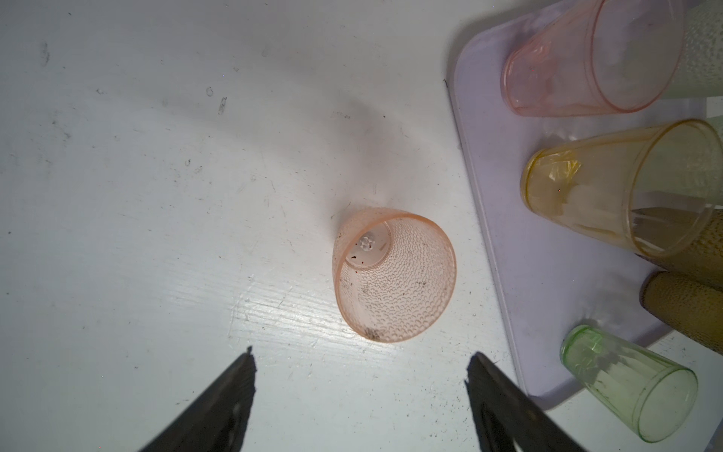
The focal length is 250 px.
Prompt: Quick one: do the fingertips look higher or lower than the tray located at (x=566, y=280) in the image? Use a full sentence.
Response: In the image, the fingertips appear lower than the tray located at (x=566, y=280).

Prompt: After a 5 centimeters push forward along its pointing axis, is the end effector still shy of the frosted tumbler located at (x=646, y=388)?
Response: yes

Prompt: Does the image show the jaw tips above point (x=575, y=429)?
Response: Yes.

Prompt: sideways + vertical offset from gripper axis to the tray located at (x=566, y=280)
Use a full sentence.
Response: To center the tray located at (x=566, y=280) on the tool axis, the gripper moves 22.6 centimeters right and 9.0 centimeters down.

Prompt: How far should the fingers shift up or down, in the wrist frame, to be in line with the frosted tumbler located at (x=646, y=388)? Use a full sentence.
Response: The end-effector-frame vertical offset from the gripper line to the frosted tumbler located at (x=646, y=388) comes out to 13.2 centimeters down.

